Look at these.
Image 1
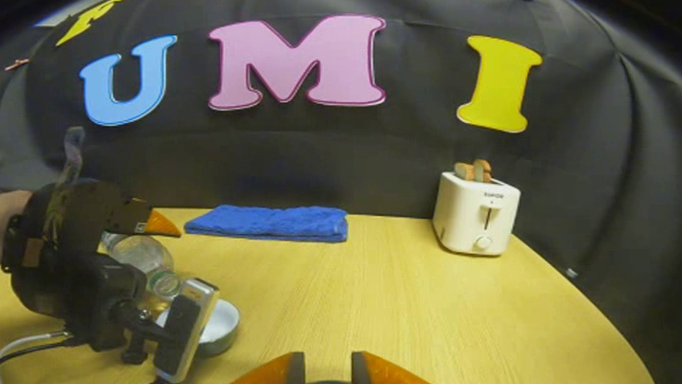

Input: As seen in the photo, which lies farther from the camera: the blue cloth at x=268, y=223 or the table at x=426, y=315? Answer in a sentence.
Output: I think the blue cloth.
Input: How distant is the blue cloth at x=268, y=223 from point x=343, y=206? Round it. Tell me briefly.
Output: Just about 19 centimetres.
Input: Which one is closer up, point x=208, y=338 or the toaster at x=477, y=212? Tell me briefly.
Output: Point x=208, y=338, it seems.
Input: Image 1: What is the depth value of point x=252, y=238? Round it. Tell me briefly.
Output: Somewhere near 52 centimetres.
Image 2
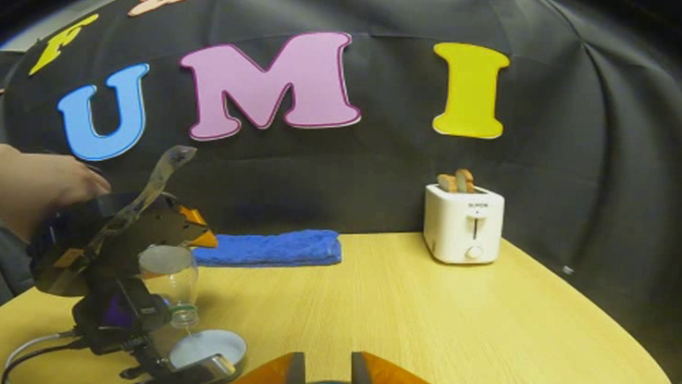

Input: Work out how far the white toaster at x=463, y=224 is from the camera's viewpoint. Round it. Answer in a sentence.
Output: The camera is 46 centimetres from the white toaster at x=463, y=224.
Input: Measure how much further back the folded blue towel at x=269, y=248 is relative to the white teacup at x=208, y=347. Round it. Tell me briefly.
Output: Around 34 centimetres, I think.
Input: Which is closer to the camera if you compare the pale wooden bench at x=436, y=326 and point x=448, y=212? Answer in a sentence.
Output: The nearer one is the pale wooden bench at x=436, y=326.
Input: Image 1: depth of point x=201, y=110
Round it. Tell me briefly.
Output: 57 centimetres.
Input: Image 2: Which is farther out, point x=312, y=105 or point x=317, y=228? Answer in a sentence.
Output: Point x=317, y=228 lies farther out.
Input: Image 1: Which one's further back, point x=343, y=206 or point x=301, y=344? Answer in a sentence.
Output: Point x=343, y=206 is further away.
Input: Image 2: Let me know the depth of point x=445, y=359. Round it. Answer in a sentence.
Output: It's about 23 centimetres away.
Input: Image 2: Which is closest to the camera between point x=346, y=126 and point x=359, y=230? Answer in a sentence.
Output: Point x=346, y=126 is in front.
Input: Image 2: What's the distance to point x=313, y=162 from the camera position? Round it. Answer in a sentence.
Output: I'd say 61 centimetres.
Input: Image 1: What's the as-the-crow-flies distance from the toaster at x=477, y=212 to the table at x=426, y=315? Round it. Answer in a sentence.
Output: That's roughly 24 centimetres.
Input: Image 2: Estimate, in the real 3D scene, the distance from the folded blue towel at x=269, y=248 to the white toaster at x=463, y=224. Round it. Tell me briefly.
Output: Approximately 39 centimetres.
